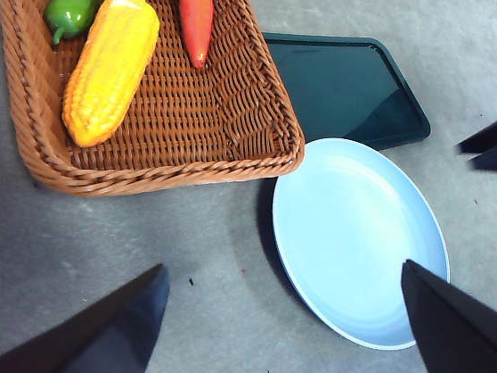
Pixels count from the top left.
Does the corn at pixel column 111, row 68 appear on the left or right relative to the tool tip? left
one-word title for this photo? Vegetables
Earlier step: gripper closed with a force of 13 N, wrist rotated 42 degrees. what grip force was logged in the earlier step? The logged grip force was 13 N.
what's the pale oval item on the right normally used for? It's normally used for serving food.
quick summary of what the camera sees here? A brown wicker basket holding corn, a red pepper-like item and a green pepper sits on a grey surface beside a dark tray and a pale oval plate.
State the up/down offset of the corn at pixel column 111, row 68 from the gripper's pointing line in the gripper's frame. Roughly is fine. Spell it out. up by forty-two millimetres
